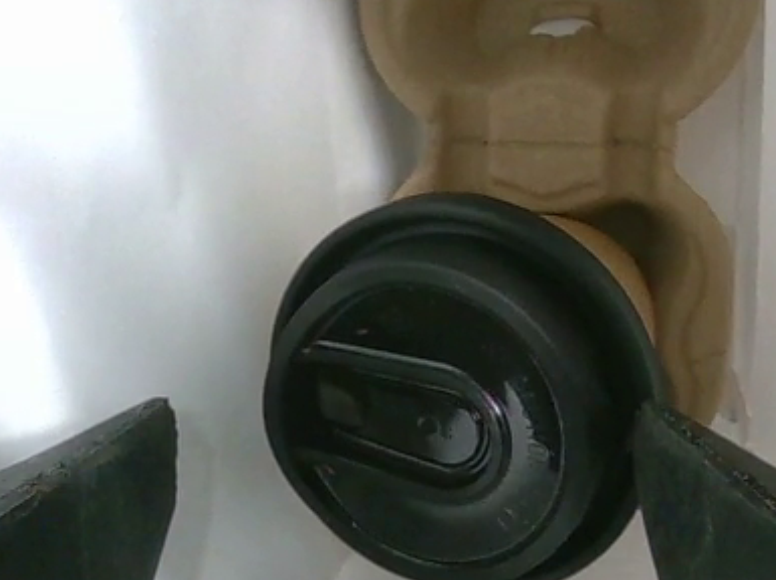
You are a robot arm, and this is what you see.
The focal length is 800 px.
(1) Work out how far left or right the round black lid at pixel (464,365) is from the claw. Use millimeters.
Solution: Right 11 millimeters.
